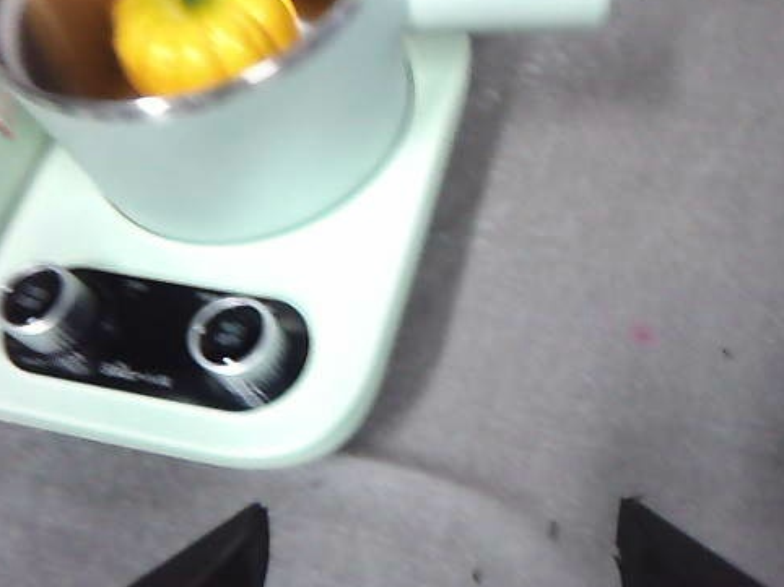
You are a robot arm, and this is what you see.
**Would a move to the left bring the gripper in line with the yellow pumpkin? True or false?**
True

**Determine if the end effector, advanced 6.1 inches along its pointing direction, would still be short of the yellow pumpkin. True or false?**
True

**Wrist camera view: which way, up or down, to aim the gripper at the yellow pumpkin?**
Up

